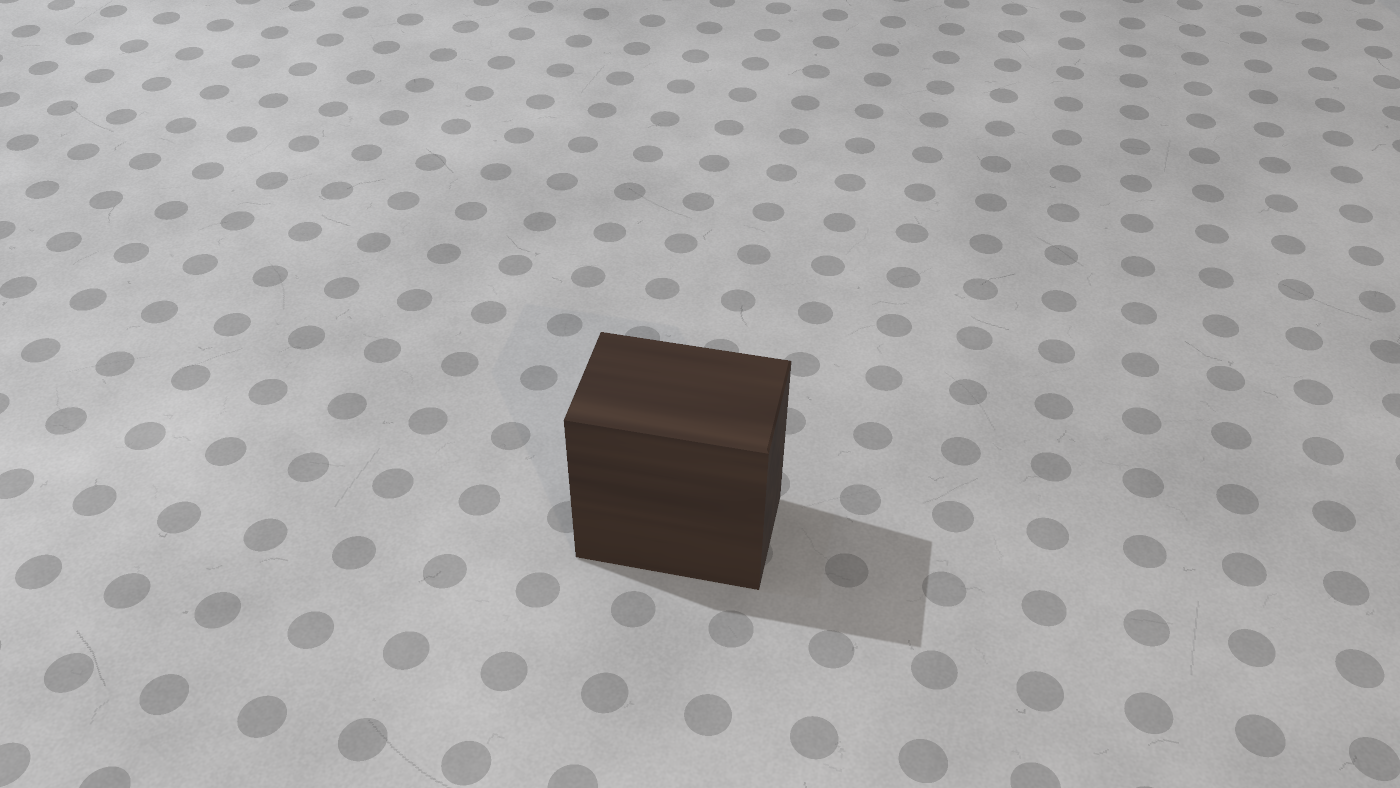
Which is the more faraway one, the spot at column 270, row 412 or the spot at column 593, row 485?
the spot at column 270, row 412
Estimate the true distance between the block @ column 677, row 458 and the spot at column 270, row 412.
121 millimetres
Identify the one closer to the camera: the spot at column 660, row 418 or the spot at column 554, row 447.
the spot at column 660, row 418
Which one is farther, camera-wise: the spot at column 724, row 353 or the spot at column 347, row 367?
the spot at column 347, row 367
how far away is the block @ column 677, row 458 from the camera in this shot
254 millimetres
What's the z-distance of the spot at column 248, row 526 from the camera?
290 millimetres
